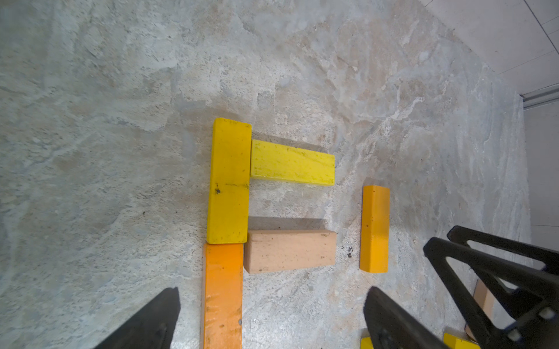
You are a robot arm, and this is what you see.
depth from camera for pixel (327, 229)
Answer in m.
0.191
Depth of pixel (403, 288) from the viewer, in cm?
24.6
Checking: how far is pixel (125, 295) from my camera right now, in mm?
128
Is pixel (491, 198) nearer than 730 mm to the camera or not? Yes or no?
Yes
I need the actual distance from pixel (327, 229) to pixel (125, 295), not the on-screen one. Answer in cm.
16.5
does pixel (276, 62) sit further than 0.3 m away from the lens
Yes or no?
No
